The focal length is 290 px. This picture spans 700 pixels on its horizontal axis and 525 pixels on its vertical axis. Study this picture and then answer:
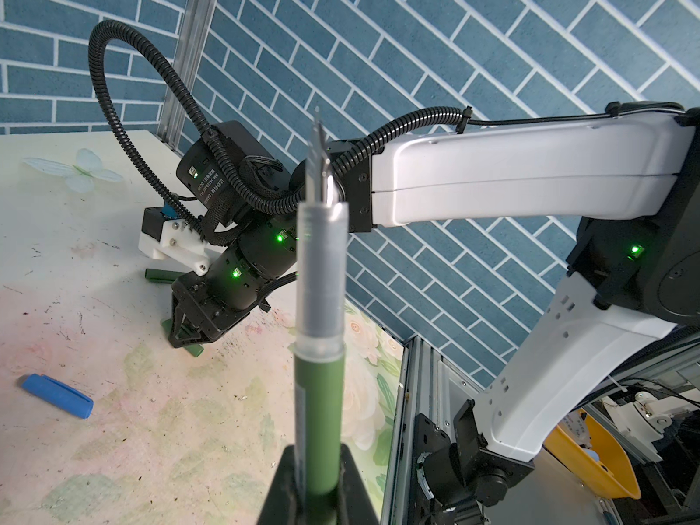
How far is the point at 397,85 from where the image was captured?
1.778 ft

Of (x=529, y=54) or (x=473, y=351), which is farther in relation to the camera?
(x=473, y=351)

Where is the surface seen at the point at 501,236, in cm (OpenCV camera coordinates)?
(27.4, -3.9, 59.2)

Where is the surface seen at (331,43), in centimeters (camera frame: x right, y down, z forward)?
(-3.7, -35.1, 54.1)

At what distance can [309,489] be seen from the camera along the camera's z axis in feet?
0.221

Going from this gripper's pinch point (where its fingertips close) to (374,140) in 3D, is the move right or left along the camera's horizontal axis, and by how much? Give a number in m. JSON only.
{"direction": "right", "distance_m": 0.028}

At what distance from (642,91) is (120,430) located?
750 millimetres

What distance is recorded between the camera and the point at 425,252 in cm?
63.6

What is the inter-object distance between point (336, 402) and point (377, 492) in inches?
15.76

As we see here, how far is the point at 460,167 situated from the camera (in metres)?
0.220

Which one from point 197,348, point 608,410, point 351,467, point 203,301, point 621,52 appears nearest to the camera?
point 351,467

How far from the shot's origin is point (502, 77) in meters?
0.507

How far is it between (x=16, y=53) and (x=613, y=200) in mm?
654

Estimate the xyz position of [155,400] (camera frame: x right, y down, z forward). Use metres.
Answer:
(-0.207, 0.136, 0.279)

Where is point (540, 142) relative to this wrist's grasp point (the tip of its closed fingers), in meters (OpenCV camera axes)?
(0.130, -0.127, 0.120)

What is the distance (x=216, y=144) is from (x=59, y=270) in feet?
0.871

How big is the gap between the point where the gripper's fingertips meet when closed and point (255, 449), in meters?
0.280

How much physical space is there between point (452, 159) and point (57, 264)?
1.401 ft

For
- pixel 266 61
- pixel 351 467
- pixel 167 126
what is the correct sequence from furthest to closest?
pixel 167 126 > pixel 266 61 > pixel 351 467

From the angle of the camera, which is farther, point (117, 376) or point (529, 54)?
point (529, 54)

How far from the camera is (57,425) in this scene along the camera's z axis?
21.8 centimetres

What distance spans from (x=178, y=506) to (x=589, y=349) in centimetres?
38.2

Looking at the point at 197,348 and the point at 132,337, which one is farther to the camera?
the point at 197,348

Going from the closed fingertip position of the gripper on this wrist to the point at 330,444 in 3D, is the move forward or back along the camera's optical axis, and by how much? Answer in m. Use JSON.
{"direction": "back", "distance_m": 0.023}

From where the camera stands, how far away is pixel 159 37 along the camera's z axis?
1.724 feet

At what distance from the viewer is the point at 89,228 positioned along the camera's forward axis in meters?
0.364

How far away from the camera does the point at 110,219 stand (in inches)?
15.47
